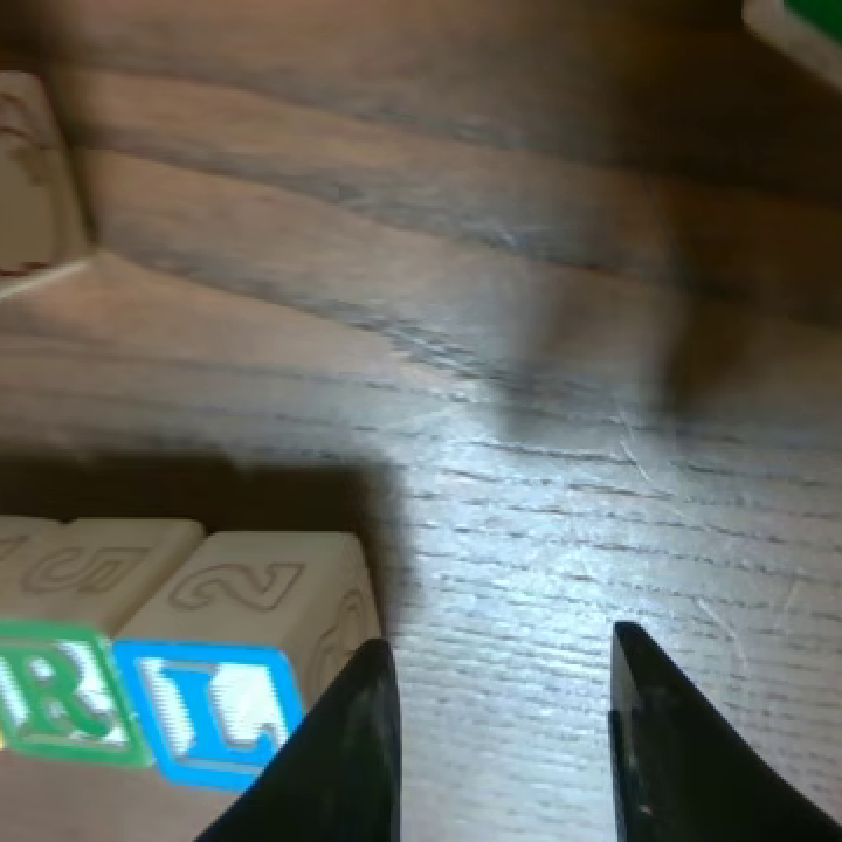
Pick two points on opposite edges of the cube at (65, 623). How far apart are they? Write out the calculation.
True size ≈ 4.0 cm
Opposite edges: (35, 753), (90, 519)
Apparent size = √((90 - 35)² + (753 - 519)²) = 240 px
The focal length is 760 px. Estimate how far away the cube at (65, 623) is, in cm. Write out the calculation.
Depth = focal length · true size / apparent size = 760 · 4.0 / 240 = 12.7 cm
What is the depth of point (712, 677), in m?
0.130
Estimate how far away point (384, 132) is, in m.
0.104
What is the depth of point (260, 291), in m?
0.118
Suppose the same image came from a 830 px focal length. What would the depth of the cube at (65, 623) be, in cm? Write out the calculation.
Depth = focal length · true size / apparent size = 830 · 4.0 / 240 = 13.8 cm
